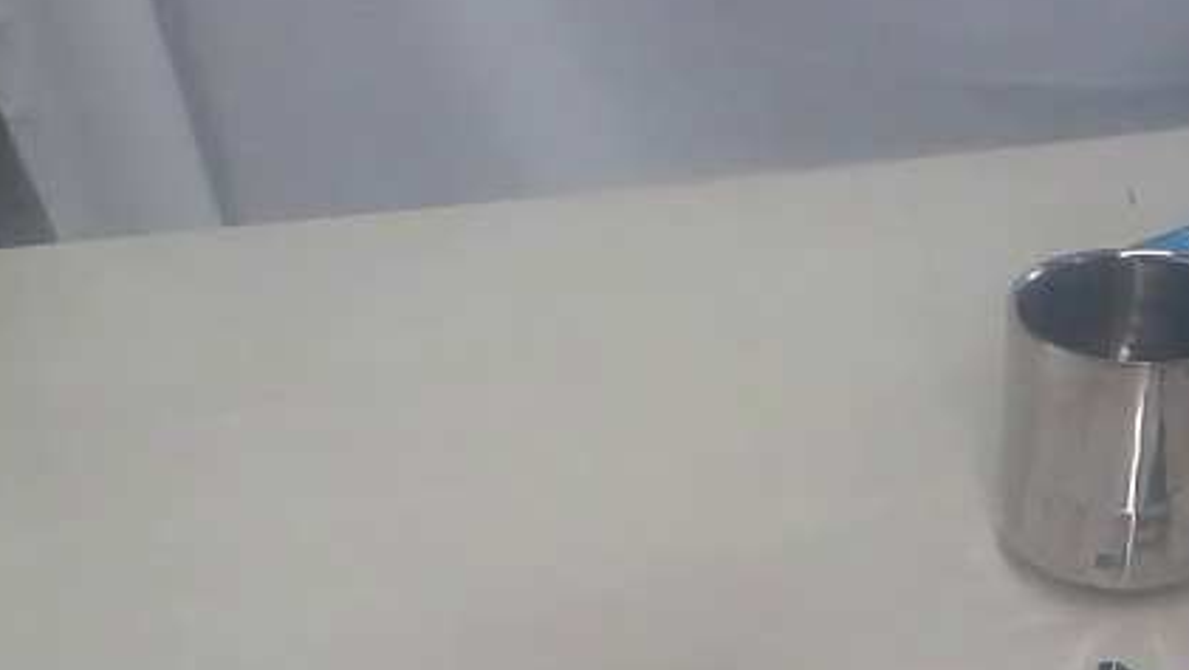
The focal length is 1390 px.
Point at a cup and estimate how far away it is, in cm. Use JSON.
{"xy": [1128, 391], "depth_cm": 36.7}
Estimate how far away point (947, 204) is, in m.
0.655
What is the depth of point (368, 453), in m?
0.514
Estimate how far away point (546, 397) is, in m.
0.534
